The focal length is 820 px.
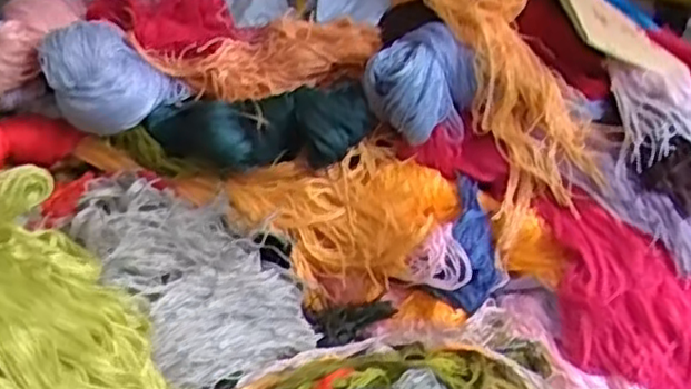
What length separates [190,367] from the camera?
579 mm

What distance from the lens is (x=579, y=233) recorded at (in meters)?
0.707

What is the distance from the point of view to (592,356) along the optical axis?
0.648m

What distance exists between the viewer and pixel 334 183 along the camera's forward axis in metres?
0.723

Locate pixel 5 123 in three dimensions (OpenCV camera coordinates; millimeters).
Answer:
(-306, -64, 741)

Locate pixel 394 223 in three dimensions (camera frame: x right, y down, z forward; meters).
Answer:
(0.042, 0.025, 0.703)

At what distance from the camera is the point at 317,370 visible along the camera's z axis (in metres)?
0.578

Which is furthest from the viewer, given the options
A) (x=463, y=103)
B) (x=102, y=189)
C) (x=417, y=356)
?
(x=463, y=103)

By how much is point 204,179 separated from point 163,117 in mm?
66

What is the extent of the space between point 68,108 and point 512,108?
0.389m

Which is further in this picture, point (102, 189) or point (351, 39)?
point (351, 39)

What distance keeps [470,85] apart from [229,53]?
0.737 ft

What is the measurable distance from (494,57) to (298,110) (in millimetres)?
176

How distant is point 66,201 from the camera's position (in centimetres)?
70.3

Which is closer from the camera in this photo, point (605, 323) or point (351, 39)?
point (605, 323)

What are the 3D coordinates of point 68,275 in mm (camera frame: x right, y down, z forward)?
(-182, 53, 540)

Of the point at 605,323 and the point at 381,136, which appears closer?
the point at 605,323

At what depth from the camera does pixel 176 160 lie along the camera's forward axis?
2.405 ft

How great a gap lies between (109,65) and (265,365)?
293 mm

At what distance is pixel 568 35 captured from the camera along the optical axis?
2.502ft

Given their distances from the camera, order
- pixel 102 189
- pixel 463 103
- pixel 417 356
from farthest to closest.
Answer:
pixel 463 103 → pixel 102 189 → pixel 417 356

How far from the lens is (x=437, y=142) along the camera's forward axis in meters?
0.739

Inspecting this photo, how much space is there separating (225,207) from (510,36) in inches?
11.49
